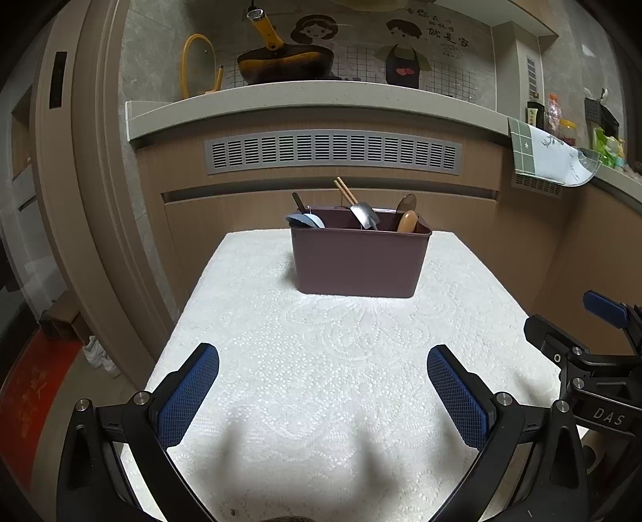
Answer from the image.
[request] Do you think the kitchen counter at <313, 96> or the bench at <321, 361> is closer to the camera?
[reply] The bench
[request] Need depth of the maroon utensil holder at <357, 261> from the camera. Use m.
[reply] About 0.322 m
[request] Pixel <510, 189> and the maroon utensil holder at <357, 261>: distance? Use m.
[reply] About 0.559 m
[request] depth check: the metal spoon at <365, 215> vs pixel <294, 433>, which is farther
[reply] The metal spoon at <365, 215>
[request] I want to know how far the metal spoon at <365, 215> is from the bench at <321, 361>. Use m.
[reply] About 0.212 m
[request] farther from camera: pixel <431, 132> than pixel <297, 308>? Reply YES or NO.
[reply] YES
